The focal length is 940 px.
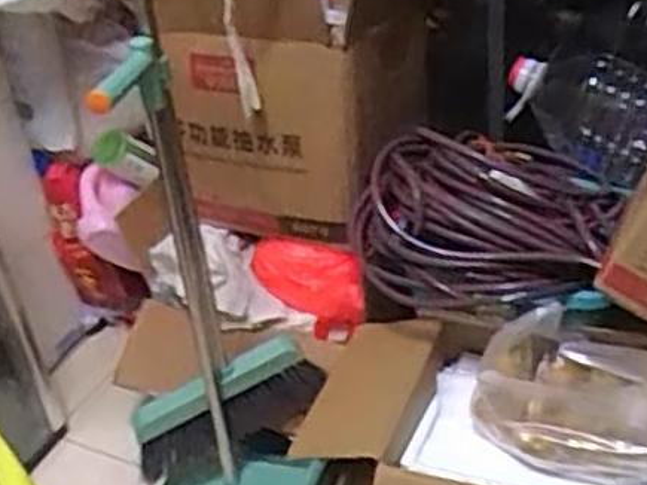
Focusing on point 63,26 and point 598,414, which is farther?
point 63,26

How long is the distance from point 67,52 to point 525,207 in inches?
32.94

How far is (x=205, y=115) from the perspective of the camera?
158.5cm

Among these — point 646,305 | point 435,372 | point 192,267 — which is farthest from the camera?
point 435,372

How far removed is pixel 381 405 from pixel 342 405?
0.241 feet

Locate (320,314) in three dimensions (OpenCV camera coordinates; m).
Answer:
(-0.002, 0.123, 1.625)

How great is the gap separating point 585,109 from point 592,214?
10.44 inches

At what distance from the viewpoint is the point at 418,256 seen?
4.738ft

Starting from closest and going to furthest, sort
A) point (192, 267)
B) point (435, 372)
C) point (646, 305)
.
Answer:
point (646, 305)
point (192, 267)
point (435, 372)

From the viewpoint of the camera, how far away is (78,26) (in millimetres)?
1636

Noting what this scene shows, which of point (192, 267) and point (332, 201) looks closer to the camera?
point (192, 267)

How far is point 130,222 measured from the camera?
5.557ft

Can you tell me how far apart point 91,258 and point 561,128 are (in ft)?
2.963

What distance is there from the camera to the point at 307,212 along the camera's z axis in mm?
1589

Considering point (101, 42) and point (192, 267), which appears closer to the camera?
point (192, 267)

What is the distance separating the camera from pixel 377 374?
158.0cm

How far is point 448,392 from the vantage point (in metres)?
1.457

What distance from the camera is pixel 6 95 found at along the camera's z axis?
168.6 cm

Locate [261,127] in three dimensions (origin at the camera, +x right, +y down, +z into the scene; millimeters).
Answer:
(-99, -187, 1541)

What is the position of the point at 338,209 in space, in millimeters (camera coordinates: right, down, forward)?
(27, -55, 1550)

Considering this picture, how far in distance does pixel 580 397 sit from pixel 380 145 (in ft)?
1.635

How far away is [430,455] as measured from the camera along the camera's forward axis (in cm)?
138.7

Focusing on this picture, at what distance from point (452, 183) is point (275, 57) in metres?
0.335
